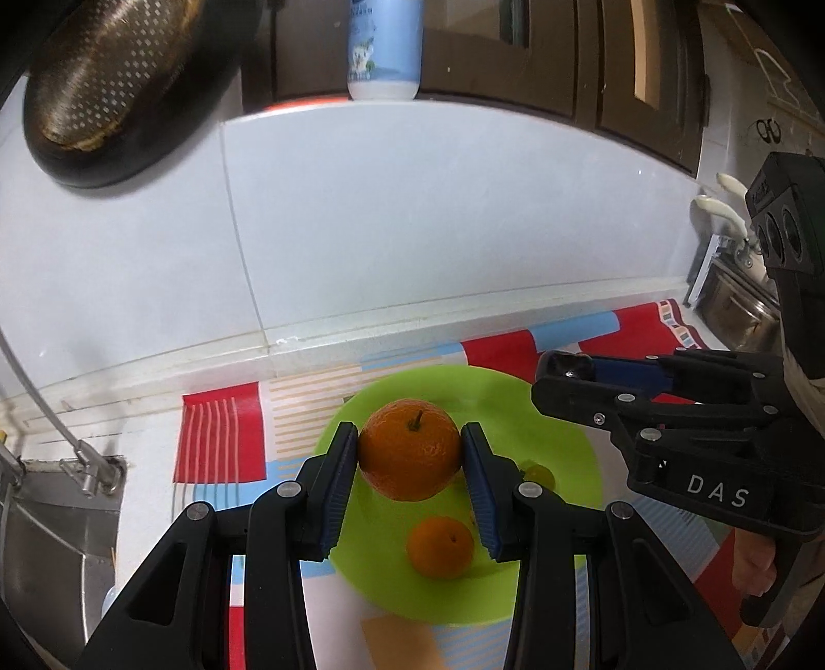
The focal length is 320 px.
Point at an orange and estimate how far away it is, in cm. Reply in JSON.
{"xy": [411, 440], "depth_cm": 10.1}
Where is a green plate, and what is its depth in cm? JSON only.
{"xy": [370, 554], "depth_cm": 16.9}
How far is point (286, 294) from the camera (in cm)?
25.4
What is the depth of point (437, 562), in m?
0.15
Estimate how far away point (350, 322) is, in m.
0.29
